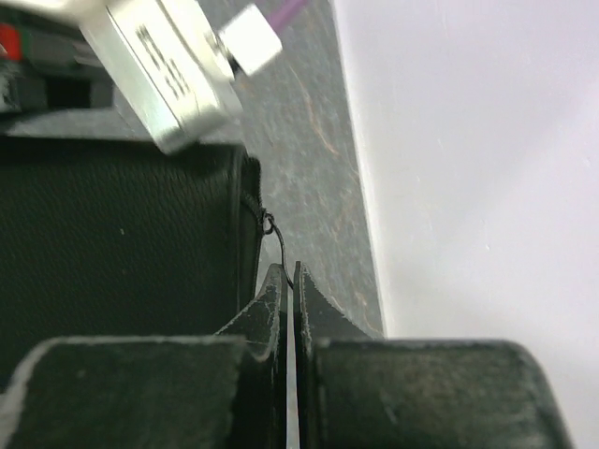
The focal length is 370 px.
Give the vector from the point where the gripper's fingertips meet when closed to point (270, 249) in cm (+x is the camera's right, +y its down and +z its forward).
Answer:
(-3.7, 1.3, 37.7)

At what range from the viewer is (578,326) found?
1.627 feet

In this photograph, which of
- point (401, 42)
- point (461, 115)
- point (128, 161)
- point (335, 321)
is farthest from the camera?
point (401, 42)

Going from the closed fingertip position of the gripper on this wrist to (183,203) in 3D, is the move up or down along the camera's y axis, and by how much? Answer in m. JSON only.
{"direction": "up", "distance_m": 0.029}

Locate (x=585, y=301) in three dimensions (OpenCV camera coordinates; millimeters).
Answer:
(390, 103, 491)

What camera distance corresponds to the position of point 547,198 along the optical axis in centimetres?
52.1

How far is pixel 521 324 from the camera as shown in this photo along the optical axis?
0.54 metres

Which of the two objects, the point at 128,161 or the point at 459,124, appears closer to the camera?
the point at 128,161

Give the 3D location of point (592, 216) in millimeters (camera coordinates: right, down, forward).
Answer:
(396, -12, 485)

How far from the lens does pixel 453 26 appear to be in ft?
2.02

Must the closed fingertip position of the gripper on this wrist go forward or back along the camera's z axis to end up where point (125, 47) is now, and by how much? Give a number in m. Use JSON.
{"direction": "back", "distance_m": 0.048}

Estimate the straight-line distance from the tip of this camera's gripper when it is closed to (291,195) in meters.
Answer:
0.43

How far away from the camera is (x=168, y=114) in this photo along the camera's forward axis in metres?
0.11

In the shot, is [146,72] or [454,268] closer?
[146,72]

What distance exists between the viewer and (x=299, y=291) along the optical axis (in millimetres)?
116

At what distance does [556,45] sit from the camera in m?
0.51

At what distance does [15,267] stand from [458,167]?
0.61 m

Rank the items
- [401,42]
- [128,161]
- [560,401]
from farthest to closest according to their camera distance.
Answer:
[401,42], [560,401], [128,161]

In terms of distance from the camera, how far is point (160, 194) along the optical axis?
0.13 metres

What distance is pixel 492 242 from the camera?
0.57m

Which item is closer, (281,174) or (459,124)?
(281,174)

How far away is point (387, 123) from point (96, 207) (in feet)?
2.13

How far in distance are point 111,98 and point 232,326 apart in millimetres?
124

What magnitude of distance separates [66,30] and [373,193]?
644 millimetres

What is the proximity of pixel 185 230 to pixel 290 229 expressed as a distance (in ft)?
1.40

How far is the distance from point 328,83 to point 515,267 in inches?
18.00

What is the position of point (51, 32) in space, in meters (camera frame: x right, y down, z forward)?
(-0.076, -0.060, 0.112)
